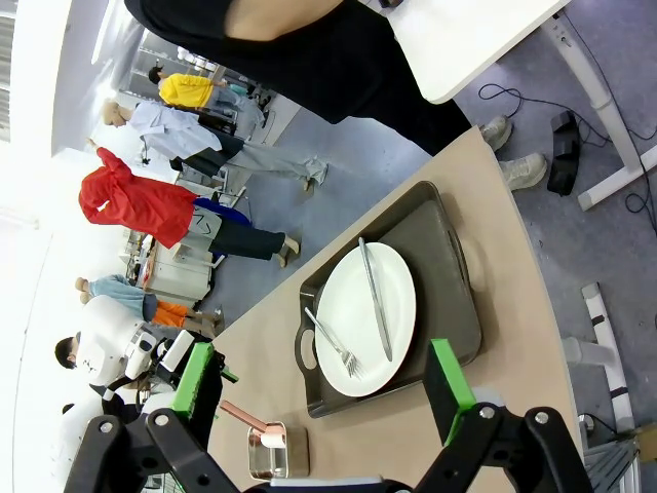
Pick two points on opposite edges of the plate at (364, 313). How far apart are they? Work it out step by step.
True span: about 25.1 cm
Opposite edges: (360, 394), (370, 244)
Apparent span = sqrt((370 - 360)^2 + (394 - 244)^2) = 150 px
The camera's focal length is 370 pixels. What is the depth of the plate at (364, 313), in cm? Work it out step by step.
Distance = focal length * true span / apparent span = 370 * 25.1 / 150 = 61.9 cm
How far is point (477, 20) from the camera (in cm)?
58.0
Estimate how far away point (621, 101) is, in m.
1.006
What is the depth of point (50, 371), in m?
3.627
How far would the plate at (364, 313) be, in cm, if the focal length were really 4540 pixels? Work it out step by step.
Distance = focal length * true span / apparent span = 4540 * 25.1 / 150 = 759.7 cm
